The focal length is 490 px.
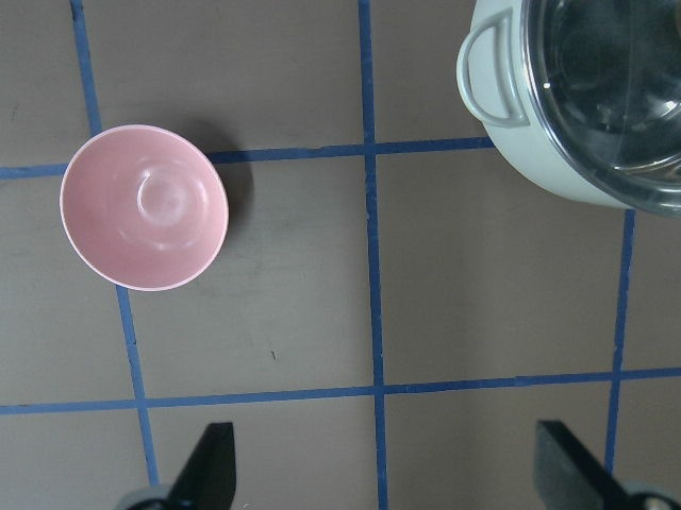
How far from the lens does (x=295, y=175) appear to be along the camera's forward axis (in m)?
0.445

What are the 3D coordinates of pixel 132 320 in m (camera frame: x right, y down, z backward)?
(-0.205, 0.064, -0.475)

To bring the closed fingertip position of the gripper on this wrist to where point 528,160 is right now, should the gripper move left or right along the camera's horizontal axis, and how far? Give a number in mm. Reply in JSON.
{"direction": "right", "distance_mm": 127}

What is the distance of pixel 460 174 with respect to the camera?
446mm

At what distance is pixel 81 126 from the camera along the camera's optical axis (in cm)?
43.3

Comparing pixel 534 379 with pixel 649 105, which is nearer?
pixel 649 105

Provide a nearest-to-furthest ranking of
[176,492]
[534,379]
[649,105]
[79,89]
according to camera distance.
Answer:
[176,492]
[649,105]
[79,89]
[534,379]

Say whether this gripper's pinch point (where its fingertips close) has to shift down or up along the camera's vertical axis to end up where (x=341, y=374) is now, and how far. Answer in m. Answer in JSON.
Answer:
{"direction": "down", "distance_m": 0.062}

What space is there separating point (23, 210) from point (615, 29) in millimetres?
528

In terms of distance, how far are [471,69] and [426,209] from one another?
0.429 feet

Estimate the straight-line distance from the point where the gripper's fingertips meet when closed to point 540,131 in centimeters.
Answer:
23.6

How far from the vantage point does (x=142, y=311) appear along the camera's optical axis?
47.3cm

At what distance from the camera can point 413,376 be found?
49.2 centimetres

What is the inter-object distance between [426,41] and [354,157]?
0.114 m

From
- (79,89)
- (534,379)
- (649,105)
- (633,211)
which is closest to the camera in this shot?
(649,105)

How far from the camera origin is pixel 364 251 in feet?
1.515

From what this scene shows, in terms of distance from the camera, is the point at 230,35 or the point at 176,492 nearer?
the point at 176,492

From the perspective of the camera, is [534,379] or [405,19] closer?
[405,19]

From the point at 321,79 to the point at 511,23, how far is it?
0.172 metres

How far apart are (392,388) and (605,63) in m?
0.345

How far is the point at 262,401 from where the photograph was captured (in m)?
0.497

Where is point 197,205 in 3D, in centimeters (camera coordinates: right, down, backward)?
(-13.1, -4.3, -43.6)

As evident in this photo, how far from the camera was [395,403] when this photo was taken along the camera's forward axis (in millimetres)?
499

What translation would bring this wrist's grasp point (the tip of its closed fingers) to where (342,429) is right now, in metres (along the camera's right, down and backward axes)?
(-0.015, 0.122, -0.345)

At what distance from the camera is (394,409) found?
500mm

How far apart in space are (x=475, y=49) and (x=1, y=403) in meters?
0.551

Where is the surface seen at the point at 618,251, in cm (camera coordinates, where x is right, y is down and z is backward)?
(25.8, -0.3, -46.4)
